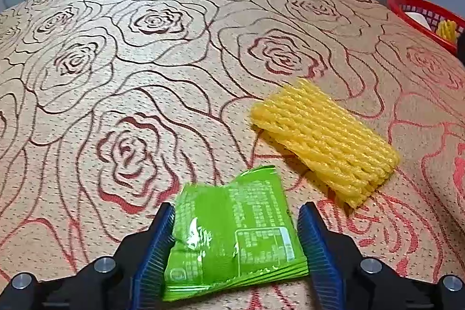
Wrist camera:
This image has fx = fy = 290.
Would the green snack wrapper go between two walls 20 mm apart?
(1) No
(2) Yes
Answer: (1)
dist the green snack wrapper at pixel [234, 233] to the basket at pixel [412, 4]?
(1) 863 mm
(2) 475 mm
Answer: (2)
Of the green snack wrapper and the basket, which sits deeper in the scene?
(1) the green snack wrapper
(2) the basket
Answer: (2)
